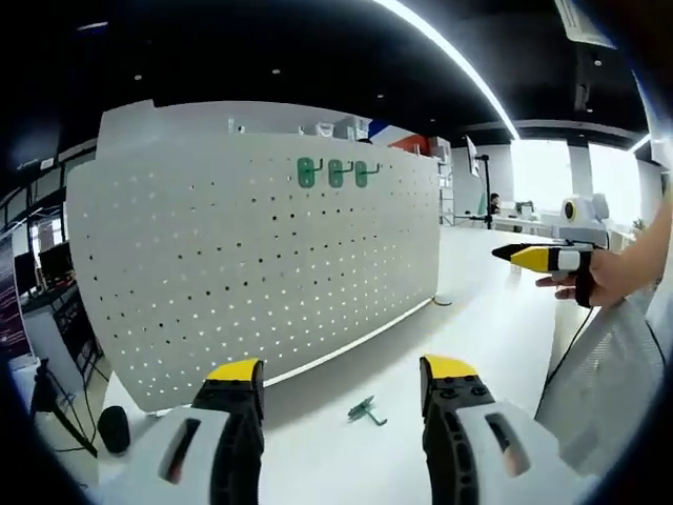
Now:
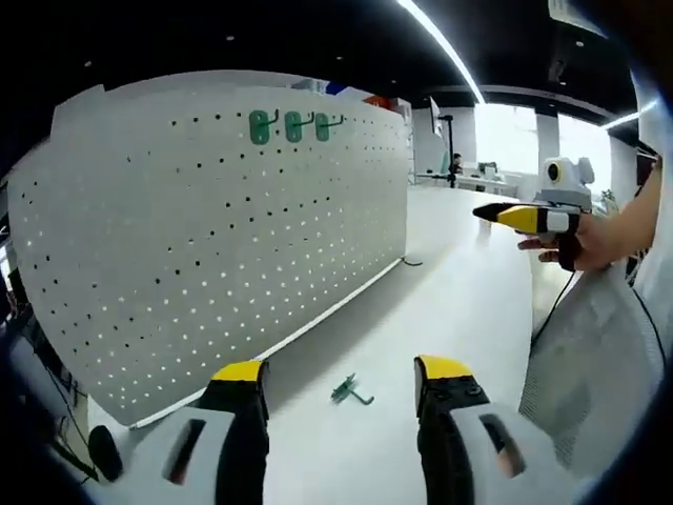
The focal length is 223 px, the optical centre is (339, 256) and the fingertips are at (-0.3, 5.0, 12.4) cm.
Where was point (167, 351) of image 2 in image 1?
[204, 354]
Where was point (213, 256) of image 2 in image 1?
[260, 279]
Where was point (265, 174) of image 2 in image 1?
[310, 214]
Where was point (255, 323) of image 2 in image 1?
[289, 343]
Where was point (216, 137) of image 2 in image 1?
[268, 178]
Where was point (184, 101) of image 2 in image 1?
[241, 143]
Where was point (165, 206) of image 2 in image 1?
[221, 231]
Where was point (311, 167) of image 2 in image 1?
[350, 211]
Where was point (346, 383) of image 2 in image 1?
[363, 404]
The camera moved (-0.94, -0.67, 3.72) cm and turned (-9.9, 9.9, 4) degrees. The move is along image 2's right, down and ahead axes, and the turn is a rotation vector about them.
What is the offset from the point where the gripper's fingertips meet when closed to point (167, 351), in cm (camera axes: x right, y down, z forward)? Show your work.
Same point in image 1: (204, 354)
Lens distortion: too large to triangulate
Estimated depth ~ 18.8 cm
Right of the camera ~ -20.5 cm
Down from the camera ~ 11.3 cm
Offset = (right, down, depth) - fingertips = (-20.5, 11.3, 18.8) - (-0.3, 5.0, 12.4) = (-20.2, 6.3, 6.4) cm
Between the fingers? no
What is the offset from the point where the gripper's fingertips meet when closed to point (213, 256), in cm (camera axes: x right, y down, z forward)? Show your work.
Same point in image 1: (260, 279)
Lens distortion: too large to triangulate
Estimated depth ~ 22.1 cm
Right of the camera ~ -14.1 cm
Down from the camera ~ -0.1 cm
Offset = (right, down, depth) - fingertips = (-14.1, -0.1, 22.1) - (-0.3, 5.0, 12.4) = (-13.8, -5.1, 9.7) cm
Between the fingers? no
